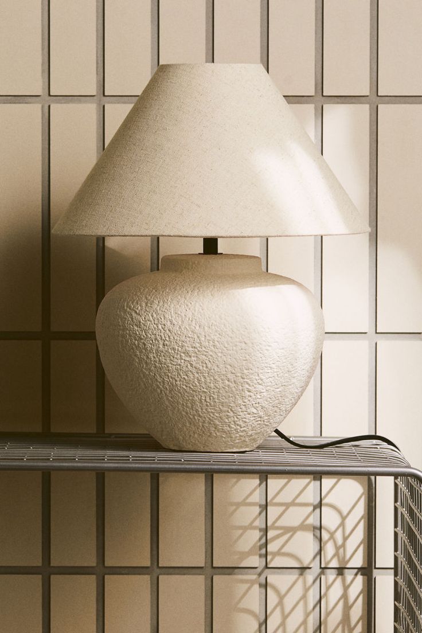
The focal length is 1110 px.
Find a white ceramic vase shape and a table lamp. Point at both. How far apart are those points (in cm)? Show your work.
White ceramic vase shape: pixel (210, 349), depth ≈ 135.7 cm
Table lamp: pixel (208, 301), depth ≈ 136.0 cm
Difference across the image ≈ 5.9 cm
Depth difference = 136.0 - 135.7 = 0.3 cm
Distance = sqrt(difference across the image^2 + depth difference^2) = sqrt(5.9^2 + 0.3^2) = 5.9 cm
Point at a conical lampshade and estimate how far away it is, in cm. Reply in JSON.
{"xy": [211, 165], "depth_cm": 133.2}
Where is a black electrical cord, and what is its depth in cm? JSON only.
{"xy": [336, 441], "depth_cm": 153.8}
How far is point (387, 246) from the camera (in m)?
1.656
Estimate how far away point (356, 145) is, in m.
1.651
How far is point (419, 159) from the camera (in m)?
1.644
